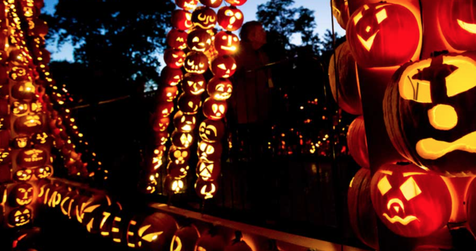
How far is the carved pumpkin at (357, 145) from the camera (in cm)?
236.1
